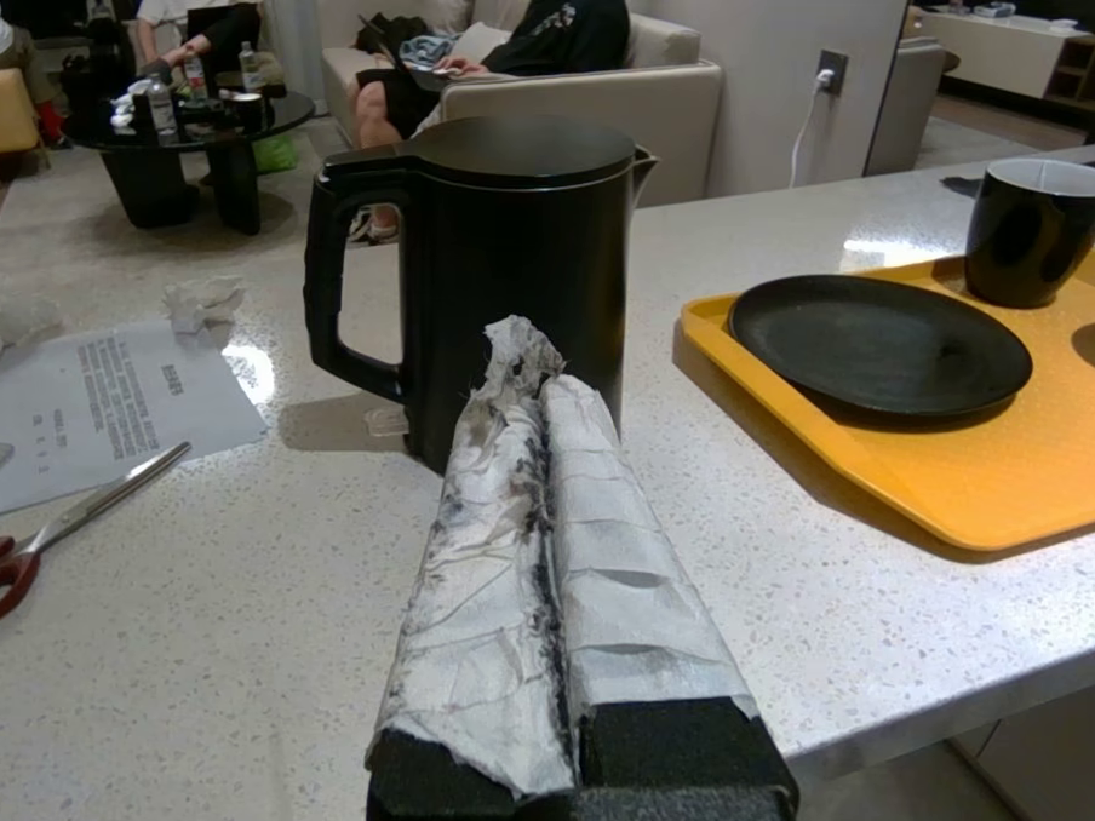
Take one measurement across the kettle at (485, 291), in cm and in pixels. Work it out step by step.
True span: about 17.8 cm
Opposite edges: (304, 265), (625, 312)
Span in the image = sqrt((625 - 304)^2 + (312 - 265)^2) = 324 px
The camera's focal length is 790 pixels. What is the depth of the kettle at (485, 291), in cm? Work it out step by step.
Distance from the camera = focal length * true span / span in the image = 790 * 17.8 / 324 = 43.4 cm
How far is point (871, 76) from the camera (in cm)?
171.2
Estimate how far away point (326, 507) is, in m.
0.464
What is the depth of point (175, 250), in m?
2.732
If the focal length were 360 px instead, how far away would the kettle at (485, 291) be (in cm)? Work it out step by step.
Distance from the camera = focal length * true span / span in the image = 360 * 17.8 / 324 = 19.8 cm
